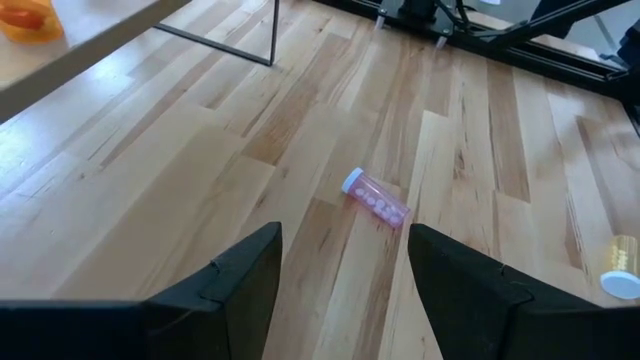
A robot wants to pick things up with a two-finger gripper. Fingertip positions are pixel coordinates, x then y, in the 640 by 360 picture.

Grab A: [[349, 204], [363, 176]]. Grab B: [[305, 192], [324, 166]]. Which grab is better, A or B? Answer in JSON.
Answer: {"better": "A", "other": "misses"}

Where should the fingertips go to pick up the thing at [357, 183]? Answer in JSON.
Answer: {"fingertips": [[349, 212], [385, 181]]}

